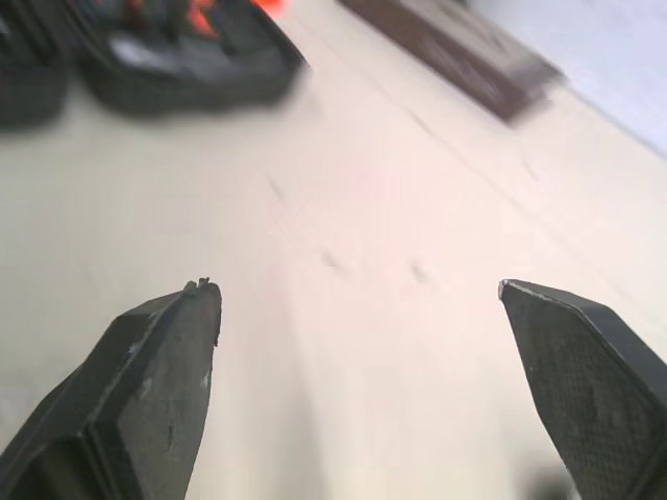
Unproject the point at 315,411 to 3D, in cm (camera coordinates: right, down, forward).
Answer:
(-0.7, 6.0, 15.0)

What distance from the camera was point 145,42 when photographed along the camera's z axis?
225mm

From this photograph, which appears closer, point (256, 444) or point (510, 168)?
point (256, 444)

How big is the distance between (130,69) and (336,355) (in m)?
0.175

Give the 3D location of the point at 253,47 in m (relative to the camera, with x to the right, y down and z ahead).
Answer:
(-0.055, -0.141, 0.280)

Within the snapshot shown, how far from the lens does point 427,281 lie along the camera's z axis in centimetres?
21.7

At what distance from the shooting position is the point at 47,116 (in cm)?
18.8

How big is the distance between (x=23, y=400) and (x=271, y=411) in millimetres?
75

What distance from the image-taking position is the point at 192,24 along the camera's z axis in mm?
255

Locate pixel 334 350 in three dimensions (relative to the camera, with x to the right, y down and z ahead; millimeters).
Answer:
(0, 41, 170)

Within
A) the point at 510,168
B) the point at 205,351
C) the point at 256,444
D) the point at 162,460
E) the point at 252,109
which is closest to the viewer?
the point at 162,460

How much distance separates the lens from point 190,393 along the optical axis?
0.077m

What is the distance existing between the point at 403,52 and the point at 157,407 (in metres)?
0.473

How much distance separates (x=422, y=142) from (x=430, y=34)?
0.594 feet

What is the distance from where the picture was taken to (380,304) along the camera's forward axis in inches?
7.69

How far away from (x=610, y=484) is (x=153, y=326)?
7.7 centimetres

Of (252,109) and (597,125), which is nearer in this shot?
(252,109)

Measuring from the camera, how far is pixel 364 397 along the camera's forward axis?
0.160m

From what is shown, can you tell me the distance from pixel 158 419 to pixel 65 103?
19.8 centimetres

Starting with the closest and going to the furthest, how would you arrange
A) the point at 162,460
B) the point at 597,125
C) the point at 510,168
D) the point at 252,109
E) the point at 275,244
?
1. the point at 162,460
2. the point at 275,244
3. the point at 252,109
4. the point at 510,168
5. the point at 597,125

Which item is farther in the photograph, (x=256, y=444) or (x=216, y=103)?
(x=216, y=103)

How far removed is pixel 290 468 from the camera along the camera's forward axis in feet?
0.442

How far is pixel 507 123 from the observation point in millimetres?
412
